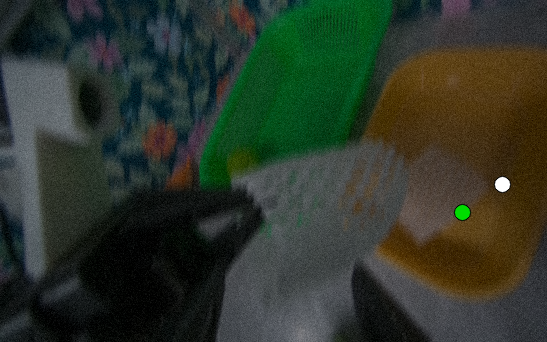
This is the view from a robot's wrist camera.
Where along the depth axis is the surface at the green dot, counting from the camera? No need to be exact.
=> Approx. 21 centimetres
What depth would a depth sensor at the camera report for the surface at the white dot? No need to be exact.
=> Approx. 21 centimetres
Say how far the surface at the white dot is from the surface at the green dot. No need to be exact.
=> Approx. 5 centimetres
